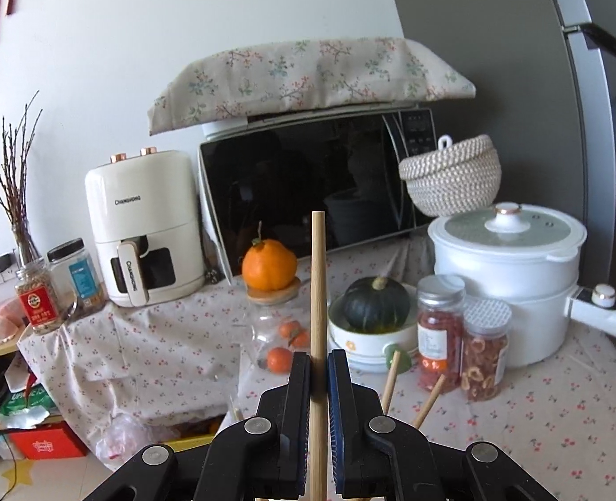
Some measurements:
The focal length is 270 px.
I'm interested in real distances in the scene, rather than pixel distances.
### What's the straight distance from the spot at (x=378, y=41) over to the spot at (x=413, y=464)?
655 mm.

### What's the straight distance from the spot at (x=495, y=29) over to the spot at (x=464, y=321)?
652 mm.

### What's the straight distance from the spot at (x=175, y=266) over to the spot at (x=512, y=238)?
578 mm.

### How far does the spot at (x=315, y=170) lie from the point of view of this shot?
578 mm.

